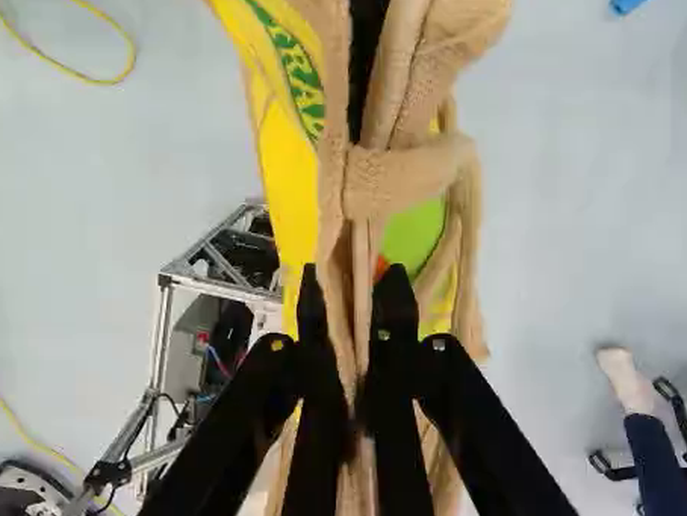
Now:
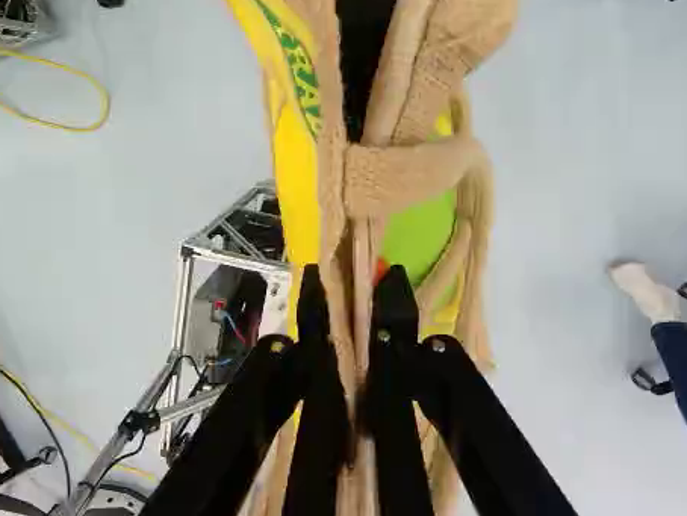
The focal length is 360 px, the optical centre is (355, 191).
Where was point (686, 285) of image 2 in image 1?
[661, 379]
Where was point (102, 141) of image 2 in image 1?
[115, 100]
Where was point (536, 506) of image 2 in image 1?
on the gripper
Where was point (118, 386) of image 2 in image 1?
[60, 362]
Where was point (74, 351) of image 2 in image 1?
[21, 315]
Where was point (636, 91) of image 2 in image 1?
[664, 186]
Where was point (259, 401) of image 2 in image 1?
on the gripper
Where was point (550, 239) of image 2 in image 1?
[548, 308]
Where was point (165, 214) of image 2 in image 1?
[163, 192]
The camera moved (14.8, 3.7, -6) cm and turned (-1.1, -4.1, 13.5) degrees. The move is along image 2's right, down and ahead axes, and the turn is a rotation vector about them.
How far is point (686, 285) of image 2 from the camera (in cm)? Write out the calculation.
Match in image 1: (661, 379)
Lens distortion: too large to triangulate
Depth by eye ≈ 126.1 cm
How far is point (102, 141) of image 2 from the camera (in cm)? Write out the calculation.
Match in image 1: (115, 100)
Lens distortion: small
With the camera's turn undone = (115, 100) rotated by (1.1, 4.1, -13.5) degrees = (135, 150)
Parallax in x = 135 - 102 = 33 px
Pixels from centre = 135 - 355 = -220 px
Depth = (focal length · move right - pixels from centre · move ahead) / parallax = (360 · 14.8 - (-220) · (-6)) / 33 = (5328 - 1320) / 33 = 4008 / 33 = 121.5 cm
